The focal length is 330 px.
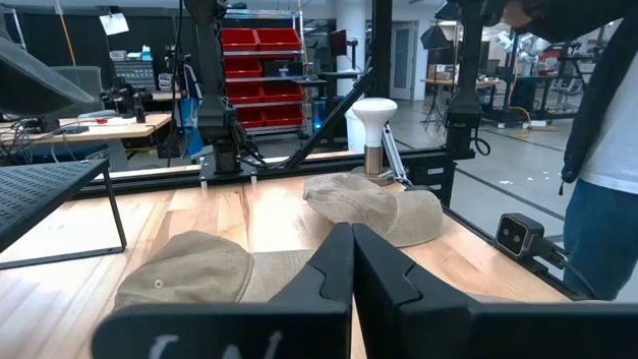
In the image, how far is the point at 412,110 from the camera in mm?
5176

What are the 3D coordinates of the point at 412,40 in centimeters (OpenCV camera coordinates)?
(142.2, -211.5, 498.6)

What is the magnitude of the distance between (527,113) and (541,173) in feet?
5.383

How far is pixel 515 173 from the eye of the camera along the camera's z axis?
3.345 meters

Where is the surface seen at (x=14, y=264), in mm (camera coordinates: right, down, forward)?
(-412, 116, 446)

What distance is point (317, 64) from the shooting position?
175.70 inches

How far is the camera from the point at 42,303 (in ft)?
1.212

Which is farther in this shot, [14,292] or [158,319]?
[14,292]

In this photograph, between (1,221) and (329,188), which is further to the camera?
(329,188)

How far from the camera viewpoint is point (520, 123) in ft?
15.100

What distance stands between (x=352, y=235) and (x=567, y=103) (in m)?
5.805

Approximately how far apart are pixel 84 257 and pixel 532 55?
5.272 metres

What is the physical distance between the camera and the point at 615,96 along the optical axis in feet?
2.309

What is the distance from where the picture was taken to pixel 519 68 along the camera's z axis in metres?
4.383

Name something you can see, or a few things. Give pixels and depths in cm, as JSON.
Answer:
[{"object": "person", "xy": [611, 150], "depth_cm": 71.4}]

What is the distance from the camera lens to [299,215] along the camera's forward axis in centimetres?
58.3

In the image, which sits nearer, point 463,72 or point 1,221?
point 1,221

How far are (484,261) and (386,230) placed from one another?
0.438ft
